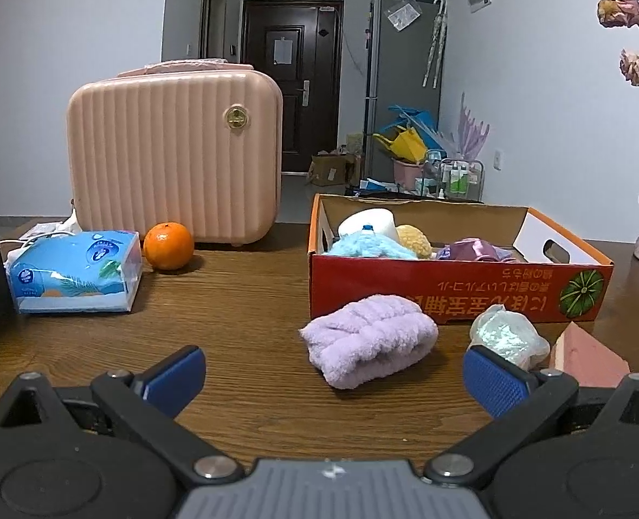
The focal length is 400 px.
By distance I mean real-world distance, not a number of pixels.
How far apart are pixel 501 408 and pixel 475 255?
10.89 inches

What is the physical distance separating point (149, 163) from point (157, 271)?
0.468ft

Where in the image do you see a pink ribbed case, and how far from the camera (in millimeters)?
(174,154), 487 millimeters

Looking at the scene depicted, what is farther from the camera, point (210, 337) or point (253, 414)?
point (210, 337)

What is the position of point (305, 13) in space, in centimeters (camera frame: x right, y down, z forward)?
(-18.3, -284.8, 408.9)

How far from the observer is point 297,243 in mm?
581

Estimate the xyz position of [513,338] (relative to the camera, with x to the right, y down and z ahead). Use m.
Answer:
(0.142, 0.059, 0.272)

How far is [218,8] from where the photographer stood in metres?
3.441

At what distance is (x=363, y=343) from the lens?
0.276m

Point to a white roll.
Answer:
[372, 223]

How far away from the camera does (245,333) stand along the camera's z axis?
362 millimetres

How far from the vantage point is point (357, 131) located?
15.309ft

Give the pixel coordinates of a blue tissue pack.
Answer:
(75, 271)

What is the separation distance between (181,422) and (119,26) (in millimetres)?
2914

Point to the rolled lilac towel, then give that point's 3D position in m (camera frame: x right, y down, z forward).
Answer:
(369, 339), at (0.035, 0.056, 0.278)

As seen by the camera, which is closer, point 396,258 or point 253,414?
point 253,414

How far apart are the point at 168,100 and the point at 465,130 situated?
7.250 feet

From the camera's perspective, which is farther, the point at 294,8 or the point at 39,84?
the point at 294,8

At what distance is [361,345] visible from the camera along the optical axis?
10.81 inches

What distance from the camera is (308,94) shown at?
4.487 metres

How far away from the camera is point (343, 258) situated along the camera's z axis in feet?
1.153
